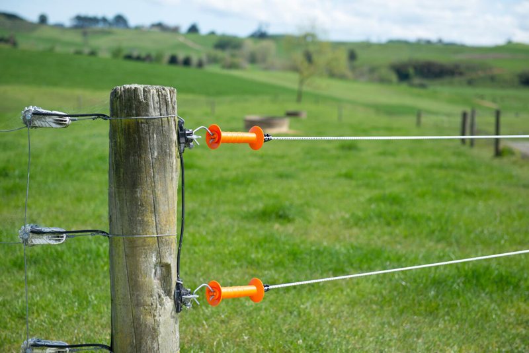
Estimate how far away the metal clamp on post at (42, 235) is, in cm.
259.2
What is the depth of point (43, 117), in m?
2.53
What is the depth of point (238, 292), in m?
2.66
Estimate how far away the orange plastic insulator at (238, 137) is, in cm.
264.5
